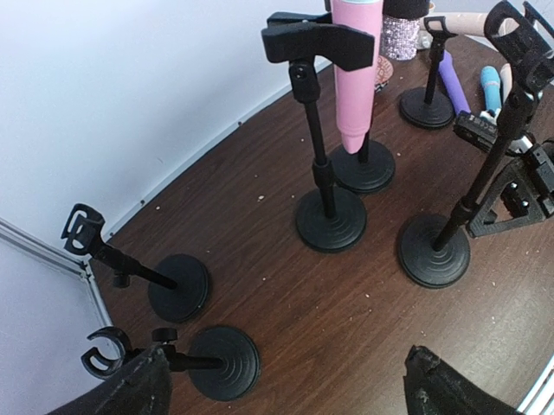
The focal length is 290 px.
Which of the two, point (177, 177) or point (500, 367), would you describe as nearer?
point (500, 367)

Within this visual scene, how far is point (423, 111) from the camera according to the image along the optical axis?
1.600 ft

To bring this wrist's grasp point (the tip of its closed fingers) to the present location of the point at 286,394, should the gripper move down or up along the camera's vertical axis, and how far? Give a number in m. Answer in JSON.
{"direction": "down", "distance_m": 0.189}

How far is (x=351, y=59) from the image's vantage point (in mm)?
178

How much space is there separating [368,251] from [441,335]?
0.163 meters

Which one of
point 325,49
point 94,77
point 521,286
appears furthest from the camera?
point 94,77

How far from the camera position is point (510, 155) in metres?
0.246

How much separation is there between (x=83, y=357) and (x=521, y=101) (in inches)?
14.58

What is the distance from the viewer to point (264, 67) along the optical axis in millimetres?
572

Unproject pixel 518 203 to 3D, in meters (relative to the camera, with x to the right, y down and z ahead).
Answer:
(0.231, -0.013, 0.225)

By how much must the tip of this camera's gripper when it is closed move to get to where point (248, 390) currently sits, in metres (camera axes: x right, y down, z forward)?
(-0.050, 0.184, 0.255)

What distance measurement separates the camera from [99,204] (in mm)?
512

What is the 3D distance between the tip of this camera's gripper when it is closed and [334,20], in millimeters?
198

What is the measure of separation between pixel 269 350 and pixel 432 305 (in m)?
0.236

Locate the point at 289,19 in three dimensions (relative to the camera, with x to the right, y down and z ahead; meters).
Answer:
(0.003, -0.142, 0.178)

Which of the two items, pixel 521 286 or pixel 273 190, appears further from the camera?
pixel 273 190

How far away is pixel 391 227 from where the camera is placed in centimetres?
42.2

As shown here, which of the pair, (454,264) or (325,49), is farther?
(454,264)

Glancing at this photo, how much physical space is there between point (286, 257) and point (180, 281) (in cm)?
17.4

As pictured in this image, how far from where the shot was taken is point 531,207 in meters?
0.210

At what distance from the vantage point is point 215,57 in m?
0.483

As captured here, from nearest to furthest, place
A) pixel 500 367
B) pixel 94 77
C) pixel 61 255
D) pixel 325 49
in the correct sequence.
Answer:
pixel 325 49 < pixel 500 367 < pixel 94 77 < pixel 61 255

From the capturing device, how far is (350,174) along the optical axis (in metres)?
0.458

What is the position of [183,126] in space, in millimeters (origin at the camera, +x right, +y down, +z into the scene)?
(-203, -179, 541)

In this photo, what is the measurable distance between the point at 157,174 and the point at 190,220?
0.495ft

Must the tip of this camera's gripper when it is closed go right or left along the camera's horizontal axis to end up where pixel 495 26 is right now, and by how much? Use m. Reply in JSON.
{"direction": "right", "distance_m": 0.131}

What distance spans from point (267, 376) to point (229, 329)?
0.086 meters
